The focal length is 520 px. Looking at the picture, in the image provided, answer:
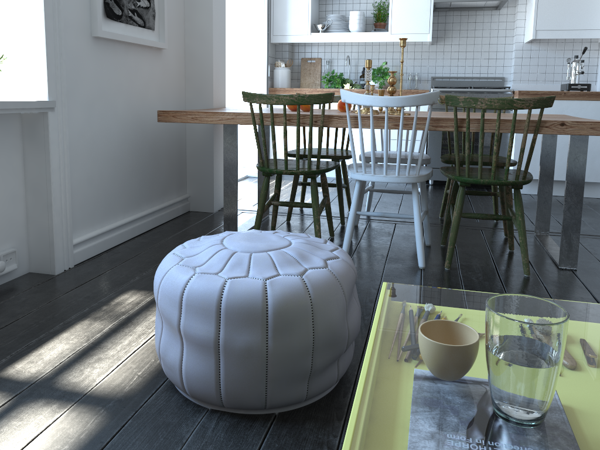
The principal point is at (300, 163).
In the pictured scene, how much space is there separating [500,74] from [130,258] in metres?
4.01

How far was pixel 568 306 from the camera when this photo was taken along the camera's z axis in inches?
247

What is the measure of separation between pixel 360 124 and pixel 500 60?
3249 mm

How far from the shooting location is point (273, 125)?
252cm

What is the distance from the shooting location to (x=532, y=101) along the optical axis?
7.34ft

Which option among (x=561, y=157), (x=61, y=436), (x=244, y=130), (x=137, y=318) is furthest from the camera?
(x=244, y=130)

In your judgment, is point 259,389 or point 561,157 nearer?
point 259,389

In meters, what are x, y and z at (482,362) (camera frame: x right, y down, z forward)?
(3.04, 3.31, 8.59)

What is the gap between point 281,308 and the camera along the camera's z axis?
1.25 metres

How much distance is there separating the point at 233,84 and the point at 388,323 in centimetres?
806

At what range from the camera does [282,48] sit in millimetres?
5429

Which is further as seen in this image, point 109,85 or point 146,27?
point 146,27

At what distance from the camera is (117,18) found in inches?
106

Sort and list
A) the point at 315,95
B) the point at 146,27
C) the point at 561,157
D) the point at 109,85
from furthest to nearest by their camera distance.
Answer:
the point at 561,157 > the point at 146,27 > the point at 109,85 > the point at 315,95

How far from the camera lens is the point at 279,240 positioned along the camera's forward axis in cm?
154

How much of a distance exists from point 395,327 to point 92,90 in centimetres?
750

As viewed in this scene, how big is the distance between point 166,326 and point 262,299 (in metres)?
0.31

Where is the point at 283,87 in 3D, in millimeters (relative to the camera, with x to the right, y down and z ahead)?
(-163, -768, 5222)

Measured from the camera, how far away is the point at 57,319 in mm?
1841

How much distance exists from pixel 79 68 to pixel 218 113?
685 millimetres

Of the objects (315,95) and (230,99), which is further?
(230,99)

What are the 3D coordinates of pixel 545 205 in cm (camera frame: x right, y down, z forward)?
(145, 25, 303)

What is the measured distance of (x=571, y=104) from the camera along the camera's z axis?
4202mm
